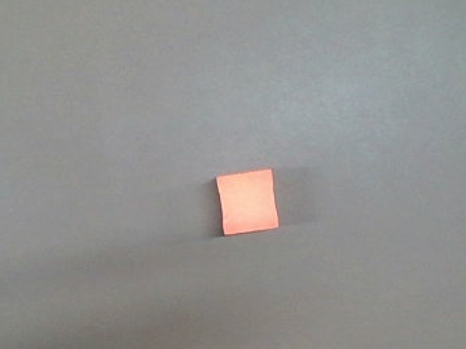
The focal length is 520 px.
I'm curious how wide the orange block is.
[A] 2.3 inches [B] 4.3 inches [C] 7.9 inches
A
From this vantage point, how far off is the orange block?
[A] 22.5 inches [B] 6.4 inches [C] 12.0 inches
A
